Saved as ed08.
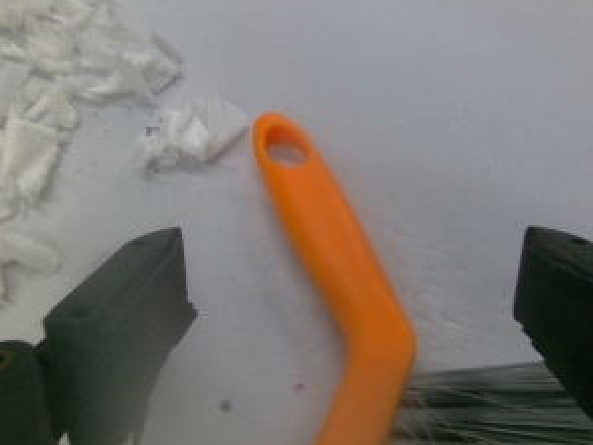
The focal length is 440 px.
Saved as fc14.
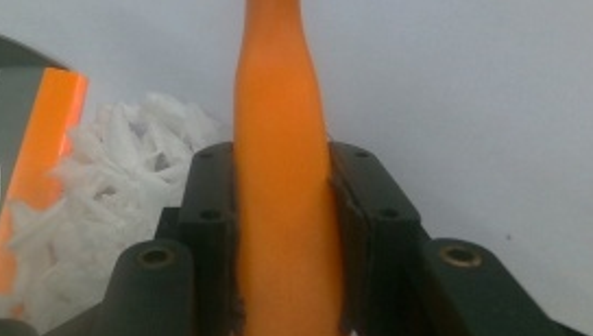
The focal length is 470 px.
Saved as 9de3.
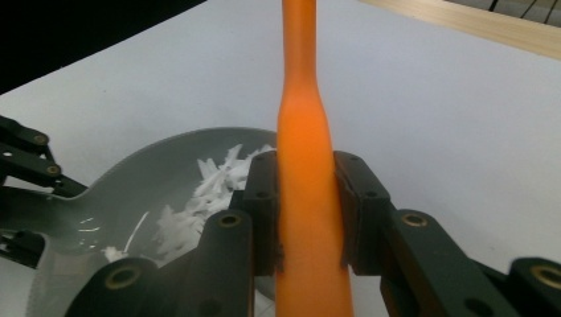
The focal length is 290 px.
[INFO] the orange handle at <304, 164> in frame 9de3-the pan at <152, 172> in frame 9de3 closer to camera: orange handle
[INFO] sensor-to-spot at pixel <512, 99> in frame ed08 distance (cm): 20.4
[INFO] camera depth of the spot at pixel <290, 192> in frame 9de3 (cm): 9.5
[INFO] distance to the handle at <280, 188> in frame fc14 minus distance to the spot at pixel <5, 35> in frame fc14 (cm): -9.6
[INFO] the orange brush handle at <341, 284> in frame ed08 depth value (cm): 14.0
